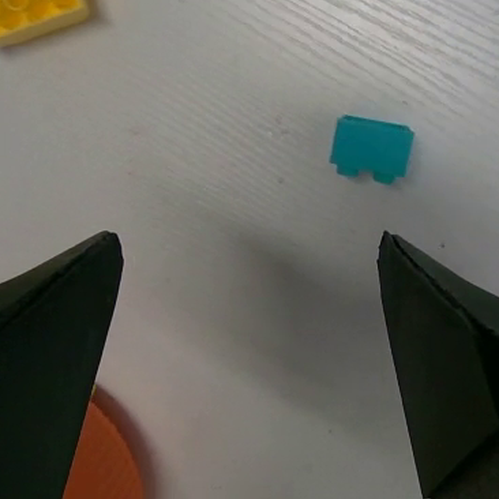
In the robot's view, is the cyan lego at x=375, y=146 wider than 0.9 cm?
=> yes
If we moved the cyan lego at x=375, y=146 instead of the camera, which way sideways would it need to go to be horizontally centred in the photo?
=> left
